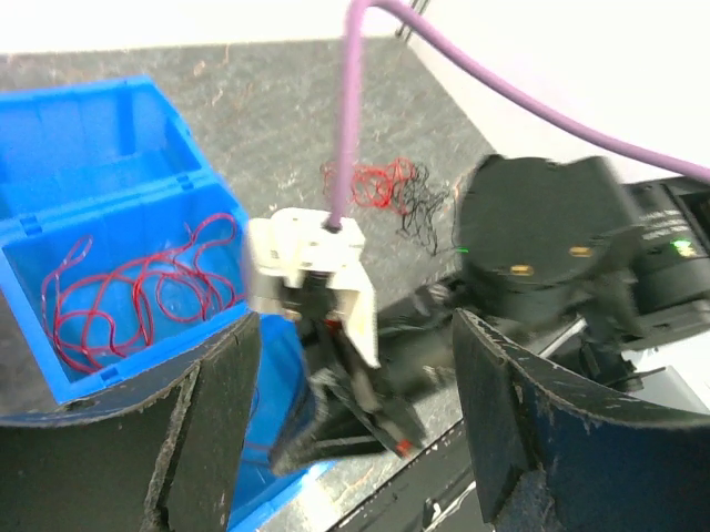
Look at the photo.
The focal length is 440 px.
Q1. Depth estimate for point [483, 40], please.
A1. 877 millimetres

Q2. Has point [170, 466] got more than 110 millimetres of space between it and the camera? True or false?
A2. false

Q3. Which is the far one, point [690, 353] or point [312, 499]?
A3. point [690, 353]

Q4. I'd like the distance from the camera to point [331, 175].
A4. 676 millimetres

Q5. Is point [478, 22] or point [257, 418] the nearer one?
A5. point [257, 418]

